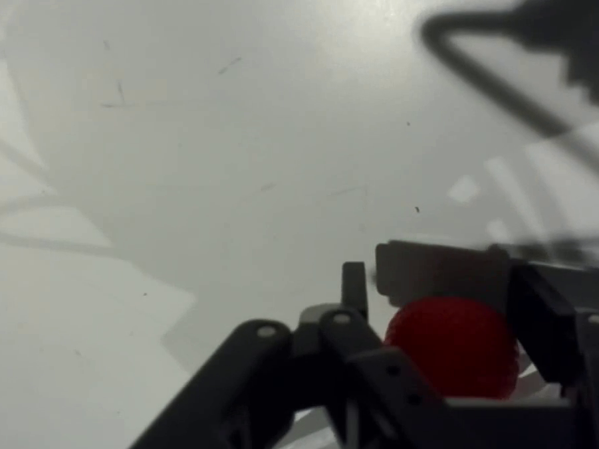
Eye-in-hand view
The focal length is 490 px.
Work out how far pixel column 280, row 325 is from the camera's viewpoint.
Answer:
It's roughly 121 mm from the lens.
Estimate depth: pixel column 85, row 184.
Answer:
Roughly 234 mm.
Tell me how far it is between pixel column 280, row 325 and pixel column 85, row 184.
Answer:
I'd say 152 mm.
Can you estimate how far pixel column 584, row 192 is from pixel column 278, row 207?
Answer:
Best guess: 110 mm.
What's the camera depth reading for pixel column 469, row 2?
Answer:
139 mm from the camera.
